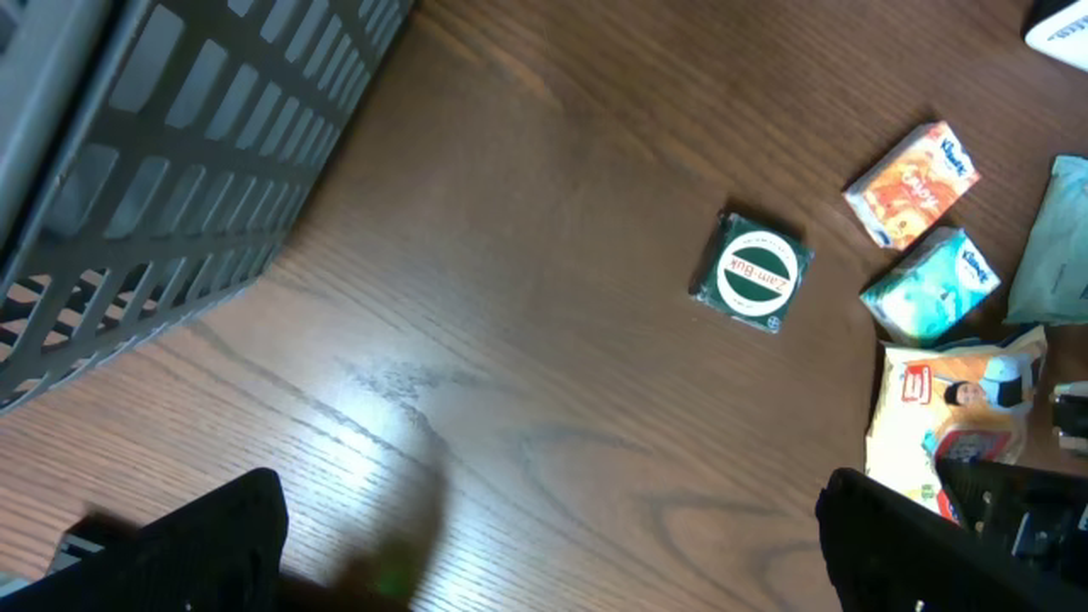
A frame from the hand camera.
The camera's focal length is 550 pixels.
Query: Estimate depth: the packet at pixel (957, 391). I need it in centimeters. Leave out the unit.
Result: 39.0
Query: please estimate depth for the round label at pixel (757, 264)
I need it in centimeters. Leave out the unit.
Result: 36.2
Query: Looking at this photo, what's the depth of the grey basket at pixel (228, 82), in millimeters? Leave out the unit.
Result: 175
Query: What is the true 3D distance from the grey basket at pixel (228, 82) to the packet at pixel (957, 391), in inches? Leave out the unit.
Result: 18.5
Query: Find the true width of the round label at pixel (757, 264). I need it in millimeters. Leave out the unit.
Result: 53
